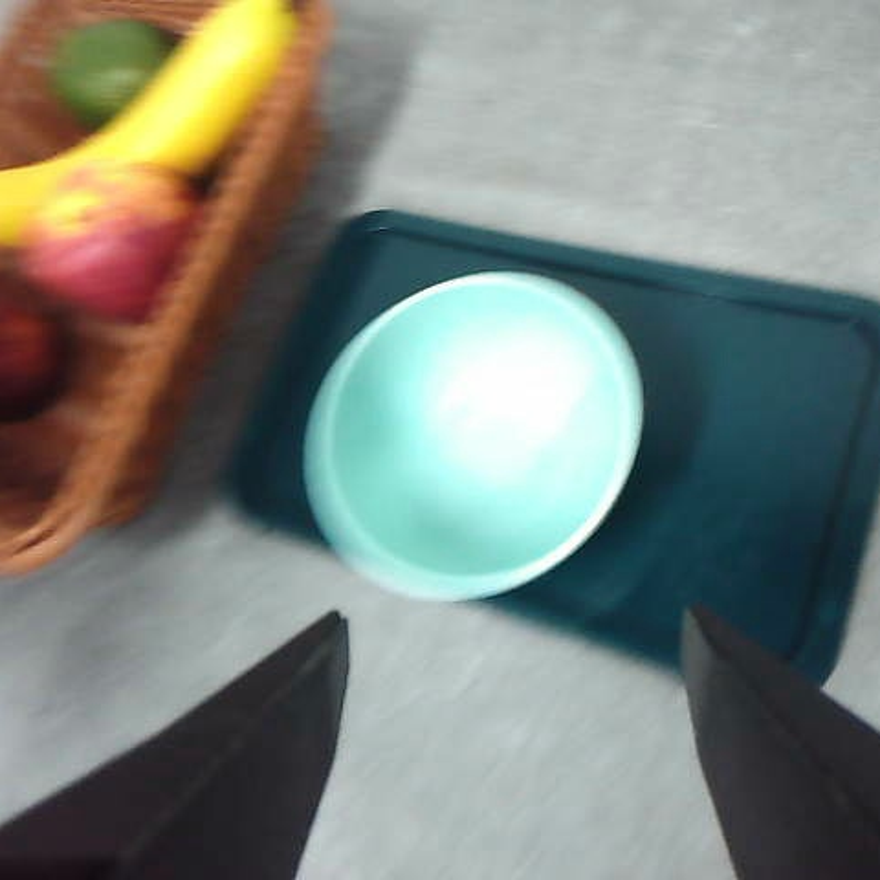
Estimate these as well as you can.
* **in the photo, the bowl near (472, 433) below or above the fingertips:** above
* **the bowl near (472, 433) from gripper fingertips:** 23.7 cm
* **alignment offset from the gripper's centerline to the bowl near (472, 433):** left: 1.7 cm / down: 5.6 cm
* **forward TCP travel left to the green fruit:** 35.6 cm
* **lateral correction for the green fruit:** left
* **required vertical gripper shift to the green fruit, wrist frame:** up: 9.9 cm
